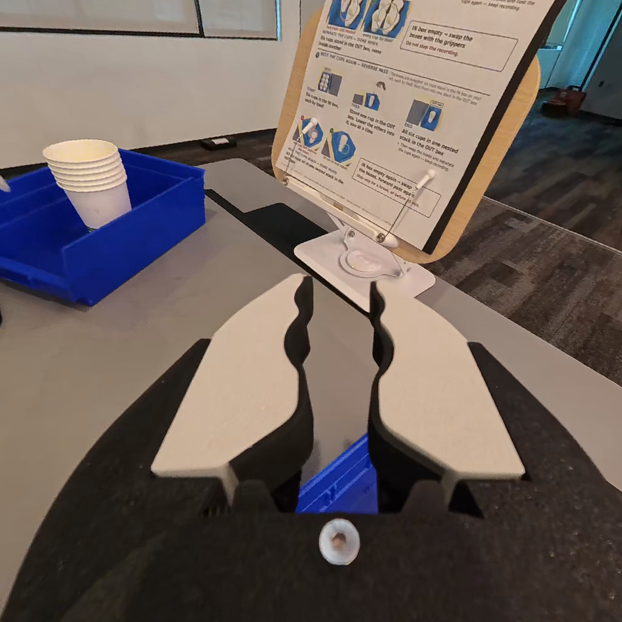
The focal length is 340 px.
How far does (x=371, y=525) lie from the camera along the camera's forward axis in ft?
0.16

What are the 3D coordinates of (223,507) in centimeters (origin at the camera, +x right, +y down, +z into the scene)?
(-1.6, 3.7, 6.6)

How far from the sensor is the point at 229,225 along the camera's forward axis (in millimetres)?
678

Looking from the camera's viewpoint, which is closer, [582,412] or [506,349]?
[582,412]

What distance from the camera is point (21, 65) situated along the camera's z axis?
86.09 inches

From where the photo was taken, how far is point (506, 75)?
0.991ft

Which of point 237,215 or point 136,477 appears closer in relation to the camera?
point 136,477

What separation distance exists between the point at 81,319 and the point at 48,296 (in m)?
0.08

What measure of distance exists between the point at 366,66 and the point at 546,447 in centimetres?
47.2

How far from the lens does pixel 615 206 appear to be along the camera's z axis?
261.8 cm

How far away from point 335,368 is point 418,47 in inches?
15.01

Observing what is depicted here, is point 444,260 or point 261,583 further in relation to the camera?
point 444,260

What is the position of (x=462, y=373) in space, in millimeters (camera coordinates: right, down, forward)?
(38, 16, 80)

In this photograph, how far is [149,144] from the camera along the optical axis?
9.259 feet

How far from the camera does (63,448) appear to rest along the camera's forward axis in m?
0.36

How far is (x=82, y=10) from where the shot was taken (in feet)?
7.37

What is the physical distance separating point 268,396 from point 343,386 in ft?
1.15
